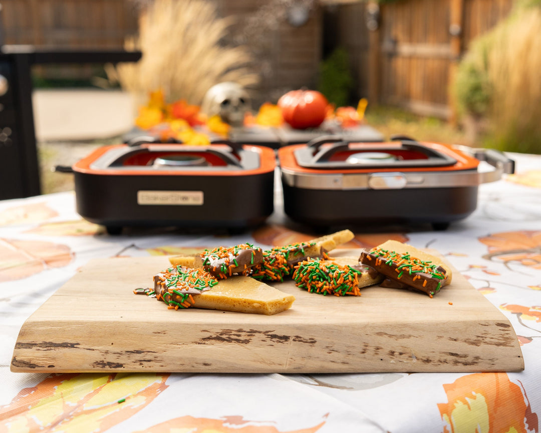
Prompt: Tell me if the point at (x=503, y=279) is farther away than the sponge toffee piece @ (x=406, y=269).
Response: yes

Prompt: Estimate the distance from the camera to the decorative skull @ (x=227, y=102). Report lengths in millimetres.
Response: approx. 2053 millimetres

Prompt: quick check: the live edge wood board @ (x=261, y=341) or the orange pumpkin @ (x=303, y=108) closer to cam?
Response: the live edge wood board

Prompt: Please report the distance between the lens and the point at (x=354, y=289). Report lengths in millimetres.
Response: approx. 868 millimetres

Prompt: I'd like to know the distance between the decorative skull @ (x=227, y=102) and the live edge wood board @ (x=261, y=341). Report lengths in millimetres.
Response: approx. 1307 millimetres

Prompt: Give me the range from the camera to the point at (x=306, y=284). Report lengths in millimetres.
Response: approx. 886 millimetres

Prompt: In three-dimensional space, how far apart are the sponge toffee piece @ (x=406, y=269) and the orange pumpkin @ (x=303, y=108) in millimetres?
Response: approx. 1217 millimetres

Prompt: Estimate the distance from the camera to the point at (x=157, y=52). Report lengths in millimetres.
Response: approx. 2880 millimetres

